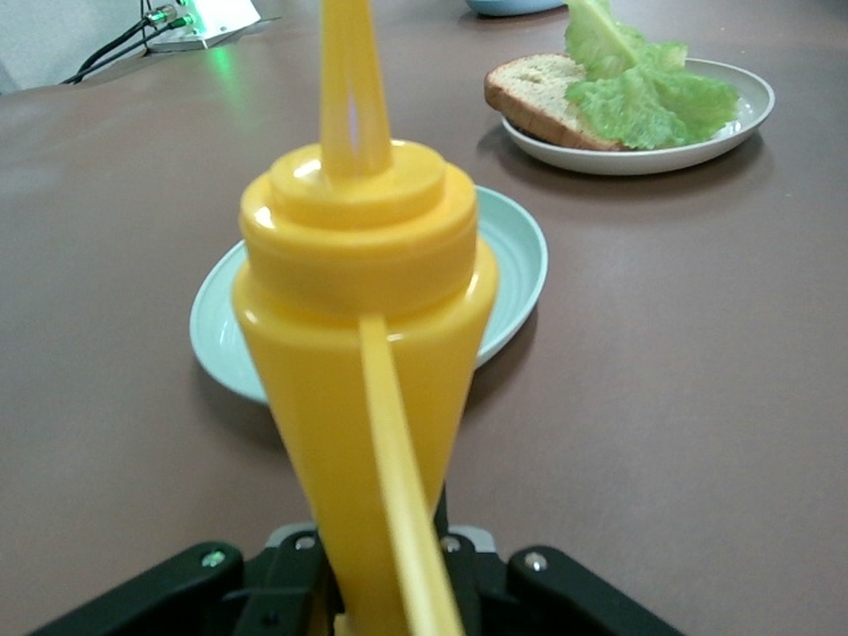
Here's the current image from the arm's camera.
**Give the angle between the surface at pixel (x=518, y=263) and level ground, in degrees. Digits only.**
30

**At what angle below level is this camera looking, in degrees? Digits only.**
41

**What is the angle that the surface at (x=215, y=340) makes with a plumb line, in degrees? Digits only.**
52

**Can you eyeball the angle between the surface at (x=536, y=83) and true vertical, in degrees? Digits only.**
78

